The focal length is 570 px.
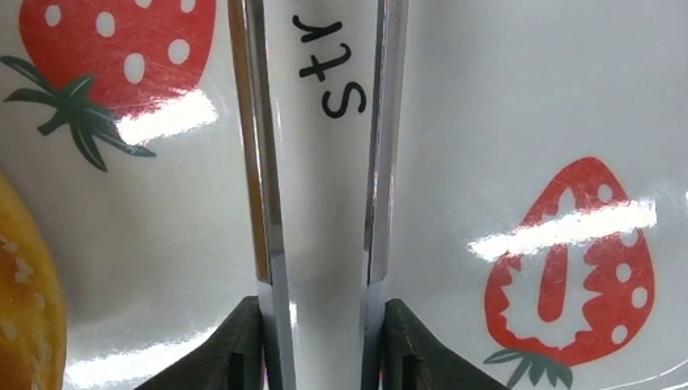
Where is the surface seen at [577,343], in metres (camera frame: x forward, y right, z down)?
(0.160, 0.067, 0.043)

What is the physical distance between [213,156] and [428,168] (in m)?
0.06

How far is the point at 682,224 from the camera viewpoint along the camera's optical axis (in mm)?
151

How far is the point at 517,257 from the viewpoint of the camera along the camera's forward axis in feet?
0.51

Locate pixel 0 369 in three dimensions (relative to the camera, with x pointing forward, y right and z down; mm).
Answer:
(112, -71, 36)

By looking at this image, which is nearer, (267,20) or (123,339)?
(267,20)

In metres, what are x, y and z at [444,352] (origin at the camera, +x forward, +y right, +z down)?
(0.102, 0.018, 0.029)

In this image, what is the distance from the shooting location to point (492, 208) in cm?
15.2

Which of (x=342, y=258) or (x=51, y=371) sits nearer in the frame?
(x=51, y=371)

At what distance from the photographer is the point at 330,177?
0.15 metres

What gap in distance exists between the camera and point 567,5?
0.14m

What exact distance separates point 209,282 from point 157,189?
1.18 inches

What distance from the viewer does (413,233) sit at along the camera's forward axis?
0.15 m

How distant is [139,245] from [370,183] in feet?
0.22

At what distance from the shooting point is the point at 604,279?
155 mm

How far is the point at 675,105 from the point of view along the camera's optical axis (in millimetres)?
143

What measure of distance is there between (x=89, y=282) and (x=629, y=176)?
0.498 ft

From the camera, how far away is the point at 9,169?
153 mm

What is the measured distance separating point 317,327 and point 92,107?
85 mm

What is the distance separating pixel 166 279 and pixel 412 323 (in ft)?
0.26
